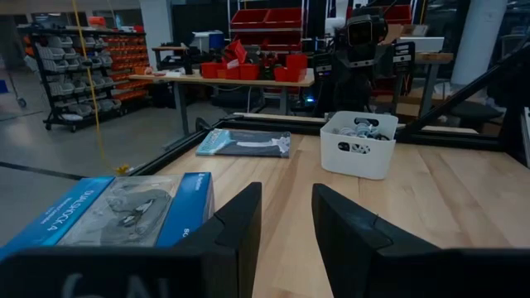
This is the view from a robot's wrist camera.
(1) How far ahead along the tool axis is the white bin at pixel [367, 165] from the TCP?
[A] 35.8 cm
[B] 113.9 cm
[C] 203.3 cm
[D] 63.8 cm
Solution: [A]
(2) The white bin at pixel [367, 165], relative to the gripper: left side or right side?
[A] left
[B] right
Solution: [B]
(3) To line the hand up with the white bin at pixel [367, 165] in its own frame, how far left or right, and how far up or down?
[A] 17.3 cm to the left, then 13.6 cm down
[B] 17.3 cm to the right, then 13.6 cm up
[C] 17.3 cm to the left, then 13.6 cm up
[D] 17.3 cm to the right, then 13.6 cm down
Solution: [D]
